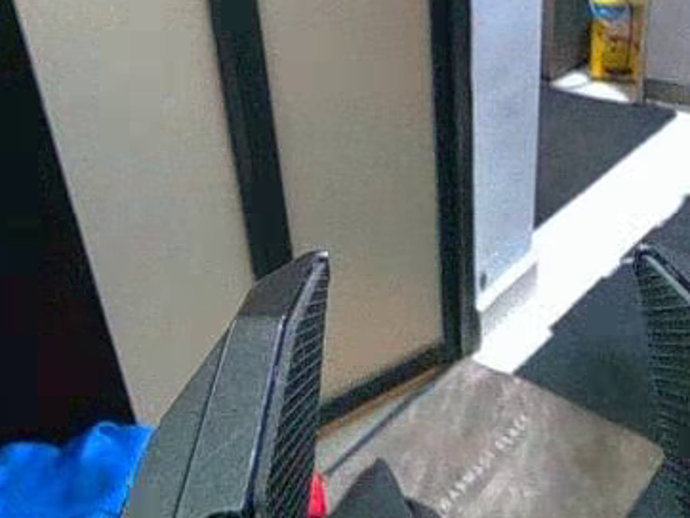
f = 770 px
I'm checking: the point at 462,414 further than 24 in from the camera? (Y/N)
Y
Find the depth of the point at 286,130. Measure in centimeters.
93.2 cm
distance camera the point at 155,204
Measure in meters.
0.872 m
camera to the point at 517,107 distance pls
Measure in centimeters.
116.1 cm
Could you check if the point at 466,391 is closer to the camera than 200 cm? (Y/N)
Y
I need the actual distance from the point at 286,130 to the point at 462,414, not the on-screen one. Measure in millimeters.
511 mm
